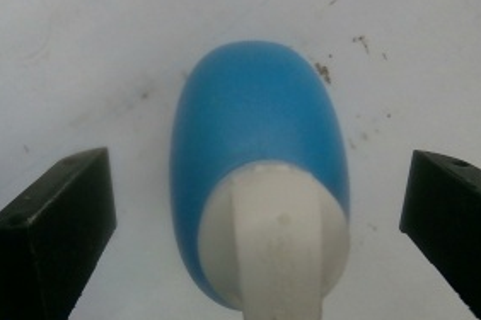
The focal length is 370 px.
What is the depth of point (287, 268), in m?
0.070
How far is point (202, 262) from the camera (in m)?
0.081
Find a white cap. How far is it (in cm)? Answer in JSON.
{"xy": [275, 251], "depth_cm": 7.1}
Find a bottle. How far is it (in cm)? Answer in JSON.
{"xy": [256, 123], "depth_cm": 9.6}
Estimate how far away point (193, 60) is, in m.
0.254
